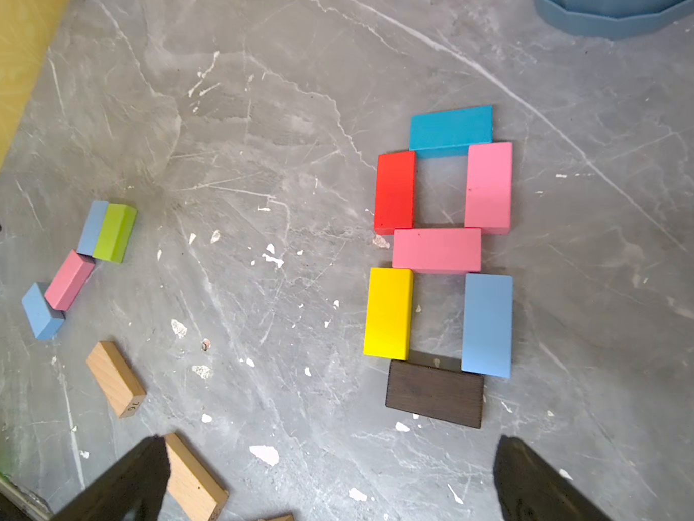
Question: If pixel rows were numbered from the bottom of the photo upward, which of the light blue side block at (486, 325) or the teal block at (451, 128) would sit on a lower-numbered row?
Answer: The light blue side block

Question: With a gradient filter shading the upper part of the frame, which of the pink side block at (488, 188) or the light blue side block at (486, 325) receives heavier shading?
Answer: The pink side block

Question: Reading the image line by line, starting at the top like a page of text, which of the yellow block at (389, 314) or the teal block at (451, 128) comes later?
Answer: The yellow block

